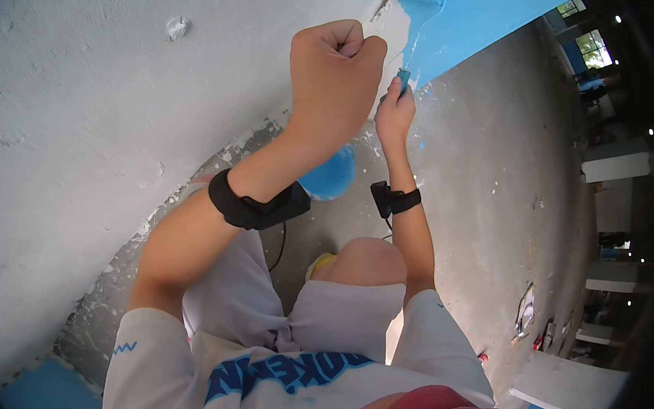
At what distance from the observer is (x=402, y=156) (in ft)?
1.292

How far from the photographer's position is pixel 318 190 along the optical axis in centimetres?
60.5

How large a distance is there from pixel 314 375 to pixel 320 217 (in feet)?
1.680

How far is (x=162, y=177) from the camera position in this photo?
393 mm

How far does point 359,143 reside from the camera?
779mm

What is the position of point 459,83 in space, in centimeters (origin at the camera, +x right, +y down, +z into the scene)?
(71.2, -62.3, 102.1)

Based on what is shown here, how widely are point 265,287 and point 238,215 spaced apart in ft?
0.570

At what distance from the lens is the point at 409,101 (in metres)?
0.380

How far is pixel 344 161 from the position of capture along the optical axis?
62.4 cm

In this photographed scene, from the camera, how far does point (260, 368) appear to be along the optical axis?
235 millimetres

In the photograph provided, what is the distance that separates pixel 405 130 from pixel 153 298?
0.437m

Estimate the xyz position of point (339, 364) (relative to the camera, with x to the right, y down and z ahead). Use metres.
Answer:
(0.021, 0.211, 0.269)

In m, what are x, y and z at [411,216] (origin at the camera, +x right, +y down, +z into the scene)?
(0.148, 0.021, 0.406)

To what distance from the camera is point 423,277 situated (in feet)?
1.299

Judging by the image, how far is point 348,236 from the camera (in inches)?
29.75
